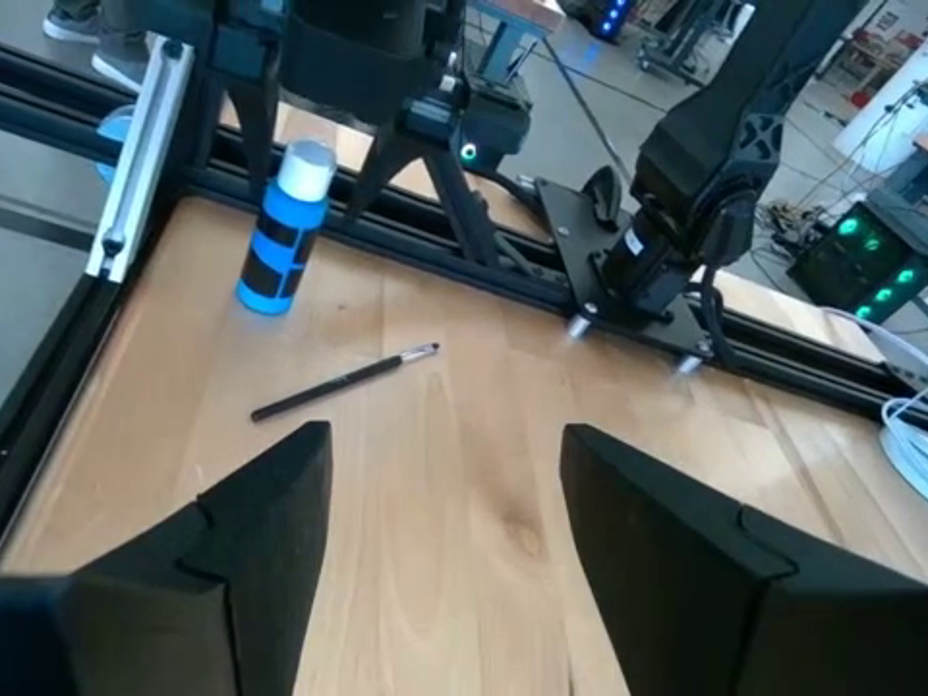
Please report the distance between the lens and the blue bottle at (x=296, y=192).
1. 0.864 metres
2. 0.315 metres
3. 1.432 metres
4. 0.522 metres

2. 0.315 metres

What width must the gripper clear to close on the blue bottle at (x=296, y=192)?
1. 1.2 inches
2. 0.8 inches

1. 1.2 inches

